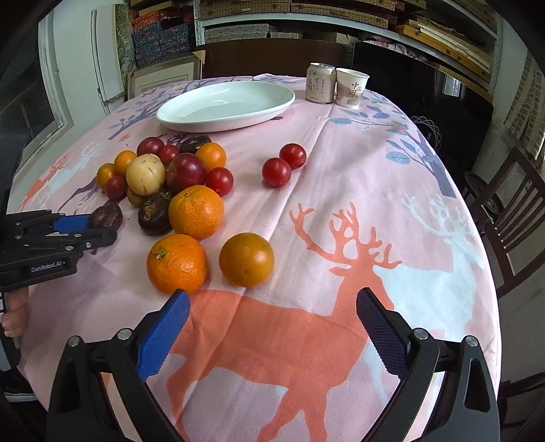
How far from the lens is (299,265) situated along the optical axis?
0.158 metres

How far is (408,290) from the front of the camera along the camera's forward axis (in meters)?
0.141

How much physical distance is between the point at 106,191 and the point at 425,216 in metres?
0.375

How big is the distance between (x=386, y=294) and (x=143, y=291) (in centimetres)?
19.1

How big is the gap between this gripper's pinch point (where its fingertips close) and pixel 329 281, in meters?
0.046

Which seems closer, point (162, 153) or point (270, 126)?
point (162, 153)

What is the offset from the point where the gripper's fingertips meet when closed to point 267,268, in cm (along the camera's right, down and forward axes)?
(-0.5, -1.4, 0.4)

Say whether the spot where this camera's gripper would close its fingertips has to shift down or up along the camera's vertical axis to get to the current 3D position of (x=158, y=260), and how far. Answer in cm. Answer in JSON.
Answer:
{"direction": "up", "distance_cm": 1.8}

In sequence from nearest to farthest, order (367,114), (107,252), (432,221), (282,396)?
(282,396), (107,252), (432,221), (367,114)

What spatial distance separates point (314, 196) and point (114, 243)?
208 millimetres

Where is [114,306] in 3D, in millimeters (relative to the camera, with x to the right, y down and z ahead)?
(-131, 62, 128)

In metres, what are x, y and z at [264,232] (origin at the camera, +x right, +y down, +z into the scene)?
(-0.008, 0.000, 0.177)

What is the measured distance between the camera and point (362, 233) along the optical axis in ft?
0.578

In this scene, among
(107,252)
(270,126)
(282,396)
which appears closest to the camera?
(282,396)

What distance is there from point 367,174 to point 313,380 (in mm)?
215

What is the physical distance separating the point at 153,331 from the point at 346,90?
0.476 m

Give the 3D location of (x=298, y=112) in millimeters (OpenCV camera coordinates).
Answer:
(46, -224, 344)

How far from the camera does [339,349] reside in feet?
0.391

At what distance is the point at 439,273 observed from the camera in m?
0.147

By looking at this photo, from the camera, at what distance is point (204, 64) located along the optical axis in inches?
36.37

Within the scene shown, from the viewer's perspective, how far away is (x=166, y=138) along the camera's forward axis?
0.946ft

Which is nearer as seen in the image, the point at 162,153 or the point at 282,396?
the point at 282,396

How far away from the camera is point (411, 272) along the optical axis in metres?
0.151

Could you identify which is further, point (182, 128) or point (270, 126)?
point (270, 126)

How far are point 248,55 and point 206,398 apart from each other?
1366mm

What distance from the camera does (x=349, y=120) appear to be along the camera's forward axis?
32.4 centimetres

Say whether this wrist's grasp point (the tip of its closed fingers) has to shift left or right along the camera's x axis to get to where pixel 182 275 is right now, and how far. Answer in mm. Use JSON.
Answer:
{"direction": "left", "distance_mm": 59}
